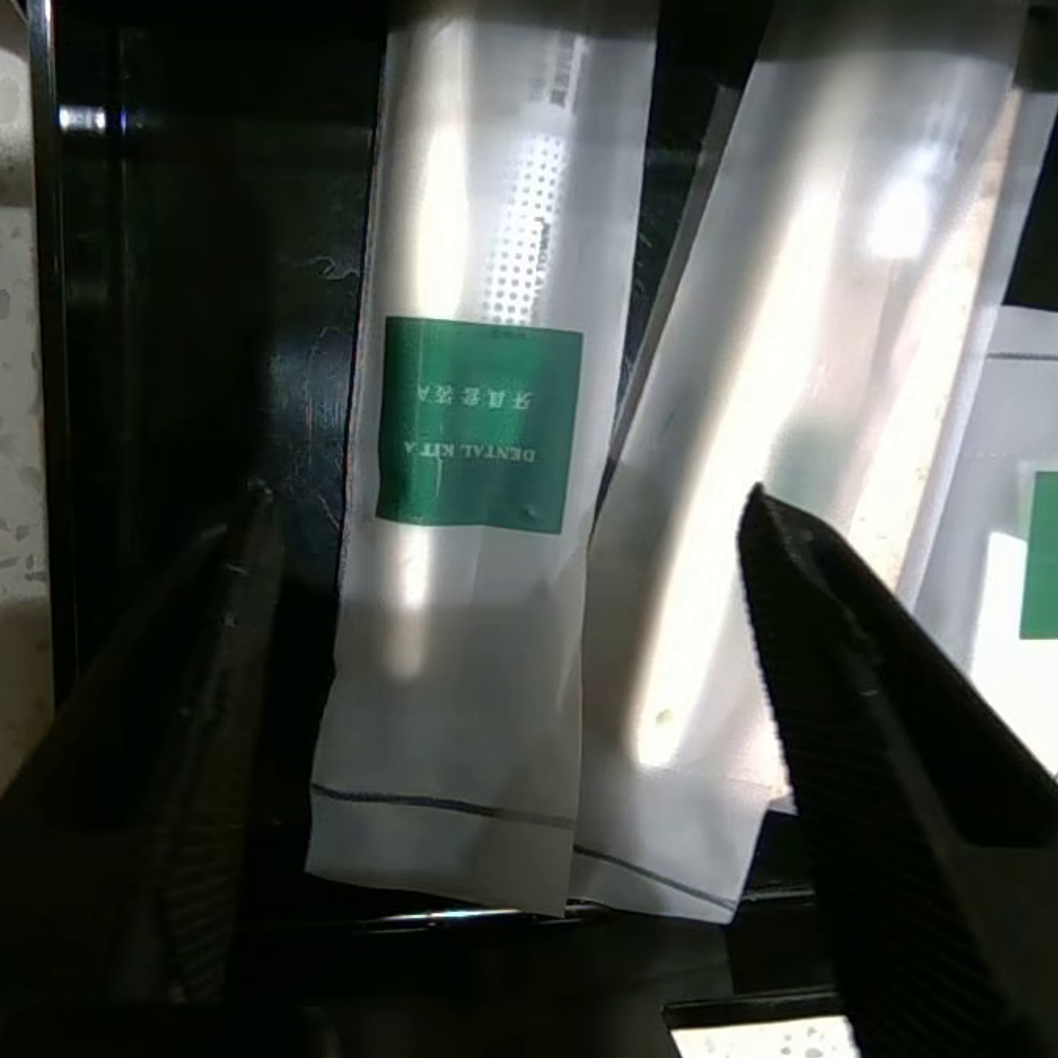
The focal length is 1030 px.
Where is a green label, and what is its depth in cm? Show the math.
Pixel: (480, 379)
Edges: (471, 524), (484, 324)
Size in pixels = √((484 − 471)² + (524 − 324)²) = 200 px
Physical size ≈ 2.7 cm
Distance from the camera = focal length × physical size ÷ size in pixels = 1030 × 2.7 ÷ 200 = 13.9 cm
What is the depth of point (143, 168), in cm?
14.4
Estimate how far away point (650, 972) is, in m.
0.158
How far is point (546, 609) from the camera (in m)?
0.150
